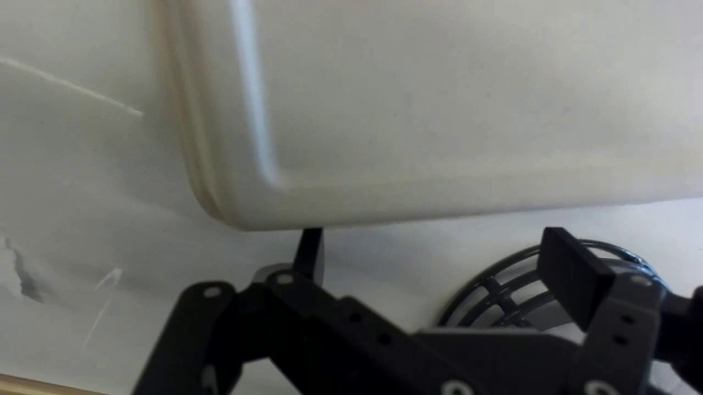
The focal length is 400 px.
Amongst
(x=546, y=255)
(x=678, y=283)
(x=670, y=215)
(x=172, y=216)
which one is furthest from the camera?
(x=678, y=283)

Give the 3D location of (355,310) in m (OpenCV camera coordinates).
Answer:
(0.000, 0.026, 0.094)

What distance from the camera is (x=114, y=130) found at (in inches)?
7.62

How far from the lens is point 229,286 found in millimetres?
111

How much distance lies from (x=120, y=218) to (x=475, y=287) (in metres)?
0.208

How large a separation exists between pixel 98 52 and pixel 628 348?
0.706 feet

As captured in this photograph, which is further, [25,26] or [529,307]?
[529,307]

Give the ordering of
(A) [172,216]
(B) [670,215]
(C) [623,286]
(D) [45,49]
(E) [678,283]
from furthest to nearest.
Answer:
(E) [678,283]
(B) [670,215]
(A) [172,216]
(D) [45,49]
(C) [623,286]

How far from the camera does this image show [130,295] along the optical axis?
0.792ft

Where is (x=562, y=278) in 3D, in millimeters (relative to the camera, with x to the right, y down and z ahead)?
(73, 28, 142)

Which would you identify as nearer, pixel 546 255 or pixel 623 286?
pixel 623 286

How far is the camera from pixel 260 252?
0.233 meters

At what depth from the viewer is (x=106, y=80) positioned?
0.183 m

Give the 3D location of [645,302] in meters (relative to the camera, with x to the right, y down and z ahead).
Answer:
(0.075, 0.027, 0.104)

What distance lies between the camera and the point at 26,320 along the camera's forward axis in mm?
245

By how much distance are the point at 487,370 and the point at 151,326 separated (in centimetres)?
23.4

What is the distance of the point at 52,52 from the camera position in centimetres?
17.6

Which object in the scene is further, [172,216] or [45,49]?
[172,216]

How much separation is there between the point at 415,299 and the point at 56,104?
21.8 centimetres

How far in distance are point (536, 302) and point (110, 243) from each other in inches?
9.38

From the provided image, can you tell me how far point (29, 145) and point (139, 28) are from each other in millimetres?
82

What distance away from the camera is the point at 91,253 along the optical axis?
0.226 meters

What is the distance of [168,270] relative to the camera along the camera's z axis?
234mm
